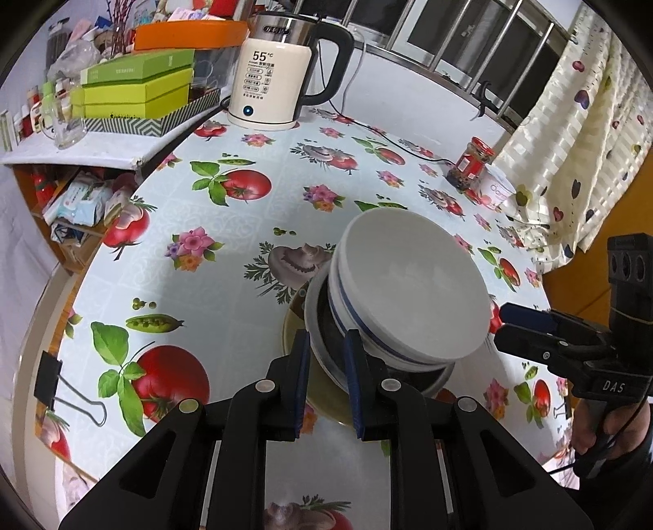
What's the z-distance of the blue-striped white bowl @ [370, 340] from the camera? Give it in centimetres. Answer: 12 centimetres.
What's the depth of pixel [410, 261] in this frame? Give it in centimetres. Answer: 15 centimetres.
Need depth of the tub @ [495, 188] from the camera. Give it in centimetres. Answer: 49 centimetres.
